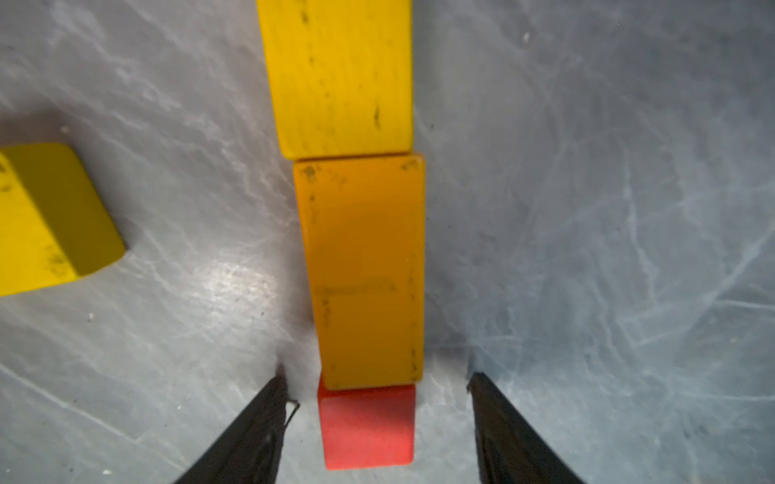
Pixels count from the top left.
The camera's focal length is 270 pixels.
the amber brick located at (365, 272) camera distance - 6.8 cm
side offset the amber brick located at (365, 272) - 0.4 cm left
